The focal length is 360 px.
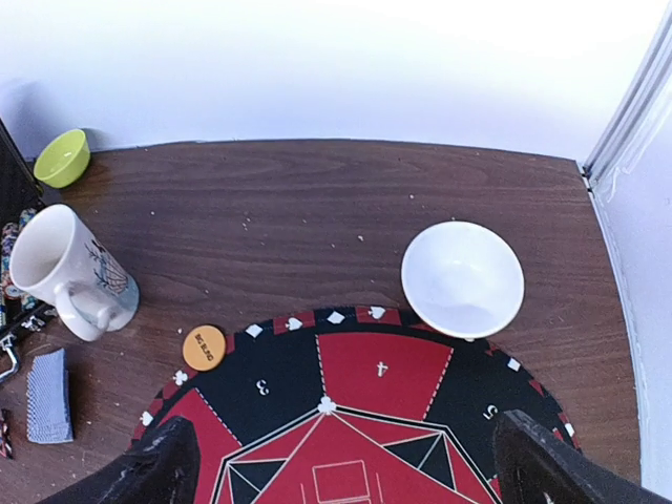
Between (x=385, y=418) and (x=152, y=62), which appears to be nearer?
(x=385, y=418)

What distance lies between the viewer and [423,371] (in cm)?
31.8

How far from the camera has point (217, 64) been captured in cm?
39.7

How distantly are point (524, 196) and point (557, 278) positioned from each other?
0.393 ft

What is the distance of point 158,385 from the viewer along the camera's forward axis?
1.046 ft

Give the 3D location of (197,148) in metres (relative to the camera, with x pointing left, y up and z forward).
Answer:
(0.215, 0.150, 0.493)

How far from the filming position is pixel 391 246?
1.288 ft

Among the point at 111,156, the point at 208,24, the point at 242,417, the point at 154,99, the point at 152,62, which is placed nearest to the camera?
the point at 242,417

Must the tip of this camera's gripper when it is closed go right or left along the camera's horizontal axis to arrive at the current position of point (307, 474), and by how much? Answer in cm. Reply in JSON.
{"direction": "left", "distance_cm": 3.2}

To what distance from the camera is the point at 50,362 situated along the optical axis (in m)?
0.300

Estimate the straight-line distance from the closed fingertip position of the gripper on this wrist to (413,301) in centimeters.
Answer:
21.8

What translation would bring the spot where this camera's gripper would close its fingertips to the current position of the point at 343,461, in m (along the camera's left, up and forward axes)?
(-0.001, -0.135, 0.187)

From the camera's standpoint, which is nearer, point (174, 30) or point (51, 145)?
point (174, 30)

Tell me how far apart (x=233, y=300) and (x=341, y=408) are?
0.160 m

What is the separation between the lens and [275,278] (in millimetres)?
378

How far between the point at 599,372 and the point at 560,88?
0.348 meters

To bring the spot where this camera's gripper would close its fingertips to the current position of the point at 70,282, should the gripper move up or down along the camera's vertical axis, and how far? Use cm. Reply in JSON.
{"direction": "up", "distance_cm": 2.4}

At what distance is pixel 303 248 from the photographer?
39.6cm

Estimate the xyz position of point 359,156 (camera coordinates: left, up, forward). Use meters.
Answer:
(-0.025, 0.122, 0.465)

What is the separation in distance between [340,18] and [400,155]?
197 millimetres

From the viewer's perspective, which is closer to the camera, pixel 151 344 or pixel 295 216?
pixel 151 344

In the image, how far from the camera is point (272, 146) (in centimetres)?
48.3

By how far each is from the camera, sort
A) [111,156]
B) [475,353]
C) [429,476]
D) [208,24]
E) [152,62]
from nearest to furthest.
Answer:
1. [429,476]
2. [475,353]
3. [208,24]
4. [152,62]
5. [111,156]

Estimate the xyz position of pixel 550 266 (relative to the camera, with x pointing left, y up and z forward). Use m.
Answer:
(-0.247, -0.021, 0.370)

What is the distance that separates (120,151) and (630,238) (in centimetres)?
80.8

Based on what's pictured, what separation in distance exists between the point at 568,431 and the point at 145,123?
686mm

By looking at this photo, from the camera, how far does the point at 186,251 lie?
40.2cm
